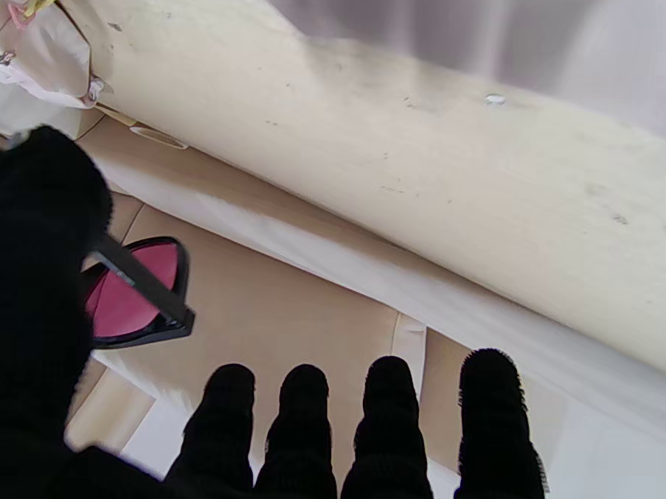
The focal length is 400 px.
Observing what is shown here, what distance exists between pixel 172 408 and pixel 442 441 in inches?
11.63

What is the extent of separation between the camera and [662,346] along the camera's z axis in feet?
1.189

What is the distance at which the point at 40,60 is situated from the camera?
0.389m

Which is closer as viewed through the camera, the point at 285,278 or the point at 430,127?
the point at 430,127

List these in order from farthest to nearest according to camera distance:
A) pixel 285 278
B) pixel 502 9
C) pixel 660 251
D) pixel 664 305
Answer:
pixel 285 278, pixel 664 305, pixel 660 251, pixel 502 9

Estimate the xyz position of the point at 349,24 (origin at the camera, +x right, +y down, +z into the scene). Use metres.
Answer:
(0.008, -0.115, 0.207)

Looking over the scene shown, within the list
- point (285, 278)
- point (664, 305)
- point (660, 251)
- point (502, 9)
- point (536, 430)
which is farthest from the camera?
point (285, 278)

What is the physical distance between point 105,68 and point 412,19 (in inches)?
19.25

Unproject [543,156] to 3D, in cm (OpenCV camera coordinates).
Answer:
(11.2, -4.9, 22.3)

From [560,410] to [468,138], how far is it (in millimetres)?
306

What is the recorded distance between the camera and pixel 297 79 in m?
0.287

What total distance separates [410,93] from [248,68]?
14.0 cm

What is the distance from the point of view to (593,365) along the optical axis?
0.419m

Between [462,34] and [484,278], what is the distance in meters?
0.308

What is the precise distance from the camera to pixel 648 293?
11.61 inches

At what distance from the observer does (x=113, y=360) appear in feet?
1.571

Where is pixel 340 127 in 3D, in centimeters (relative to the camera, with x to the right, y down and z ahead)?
(0.5, -9.5, 31.4)

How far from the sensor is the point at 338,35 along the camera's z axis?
0.721ft

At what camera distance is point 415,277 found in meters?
0.467

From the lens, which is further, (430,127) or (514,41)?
(430,127)

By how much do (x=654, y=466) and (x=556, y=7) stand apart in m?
0.421

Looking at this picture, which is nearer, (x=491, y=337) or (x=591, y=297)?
(x=591, y=297)

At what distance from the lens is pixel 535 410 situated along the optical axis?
0.403 m
